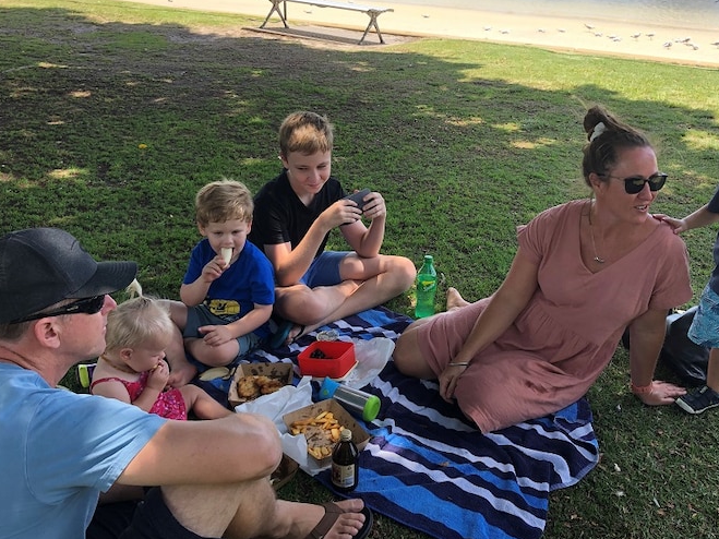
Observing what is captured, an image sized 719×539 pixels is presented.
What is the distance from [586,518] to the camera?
287cm

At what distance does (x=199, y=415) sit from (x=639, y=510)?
7.25ft

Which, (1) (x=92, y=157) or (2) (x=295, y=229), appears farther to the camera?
(1) (x=92, y=157)

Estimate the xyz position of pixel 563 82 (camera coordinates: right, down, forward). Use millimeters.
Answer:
(3228, -2958, 10229)

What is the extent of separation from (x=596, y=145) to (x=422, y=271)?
5.36ft

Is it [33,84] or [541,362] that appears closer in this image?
[541,362]

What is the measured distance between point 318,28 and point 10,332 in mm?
13767

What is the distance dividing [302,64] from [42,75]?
3.85 m

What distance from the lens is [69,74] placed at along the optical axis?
30.7ft

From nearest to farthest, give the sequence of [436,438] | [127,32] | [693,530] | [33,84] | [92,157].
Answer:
[693,530], [436,438], [92,157], [33,84], [127,32]

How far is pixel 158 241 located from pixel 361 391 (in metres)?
2.33

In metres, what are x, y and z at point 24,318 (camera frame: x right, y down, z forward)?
(-0.93, 0.14, 1.86)

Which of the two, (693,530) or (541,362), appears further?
(541,362)

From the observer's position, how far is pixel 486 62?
11.8 meters

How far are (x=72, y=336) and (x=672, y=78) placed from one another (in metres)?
11.3

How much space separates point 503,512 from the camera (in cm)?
289

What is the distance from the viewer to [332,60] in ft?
37.2

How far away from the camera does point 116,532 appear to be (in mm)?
2324

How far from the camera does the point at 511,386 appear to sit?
3.32 m

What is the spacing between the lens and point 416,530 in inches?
111

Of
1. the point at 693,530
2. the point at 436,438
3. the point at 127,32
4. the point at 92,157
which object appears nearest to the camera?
the point at 693,530

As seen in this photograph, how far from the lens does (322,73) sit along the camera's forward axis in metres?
10.3

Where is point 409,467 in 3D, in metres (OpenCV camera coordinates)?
(0.24, 0.96, 3.13)
